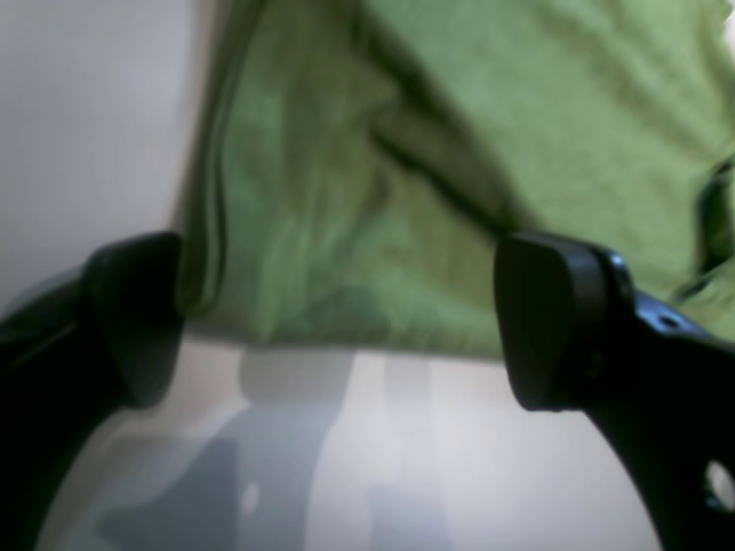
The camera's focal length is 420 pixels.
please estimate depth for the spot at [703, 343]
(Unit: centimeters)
5.7 centimeters.
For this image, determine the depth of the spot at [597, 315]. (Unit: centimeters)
6.8 centimeters.
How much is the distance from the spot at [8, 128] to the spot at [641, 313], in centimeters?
13.3 centimeters.
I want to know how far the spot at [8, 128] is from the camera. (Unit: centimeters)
9.1 centimeters.
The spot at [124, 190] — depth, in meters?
0.103 meters.
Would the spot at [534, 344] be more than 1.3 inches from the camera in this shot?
Yep.
